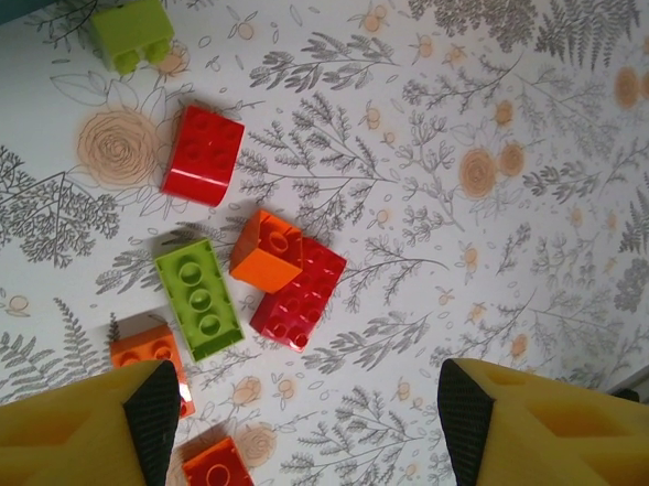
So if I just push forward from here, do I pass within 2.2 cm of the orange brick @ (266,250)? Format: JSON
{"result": false}
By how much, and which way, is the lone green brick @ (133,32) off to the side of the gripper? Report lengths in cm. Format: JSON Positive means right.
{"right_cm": -7.7}
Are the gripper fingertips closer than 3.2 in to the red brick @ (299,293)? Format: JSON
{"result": false}
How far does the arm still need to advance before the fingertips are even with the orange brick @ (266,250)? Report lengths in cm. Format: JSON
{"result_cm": 14.0}
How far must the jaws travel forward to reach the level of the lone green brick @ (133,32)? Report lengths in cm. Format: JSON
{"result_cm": 14.1}
